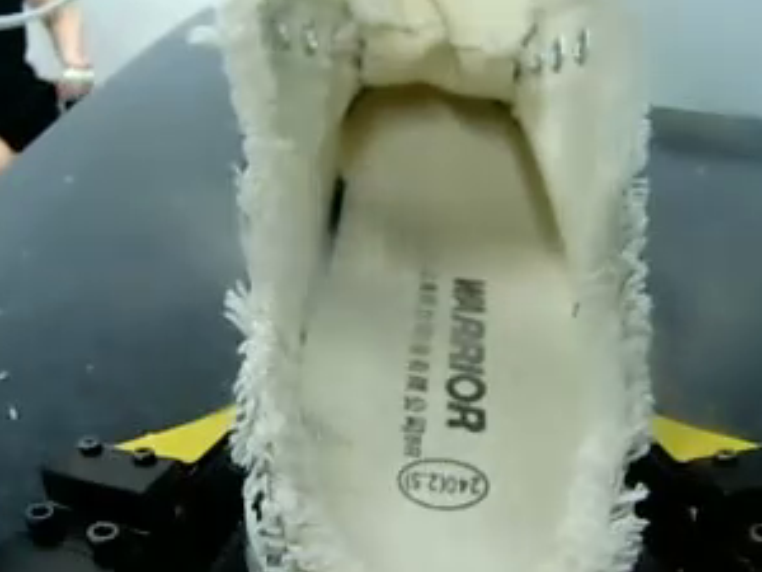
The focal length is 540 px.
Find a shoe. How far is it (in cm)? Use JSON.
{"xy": [443, 301], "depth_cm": 13.7}
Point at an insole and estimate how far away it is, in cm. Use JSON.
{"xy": [453, 374], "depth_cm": 11.8}
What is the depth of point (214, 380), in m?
0.136
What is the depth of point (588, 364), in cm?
9.1
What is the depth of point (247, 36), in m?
0.103
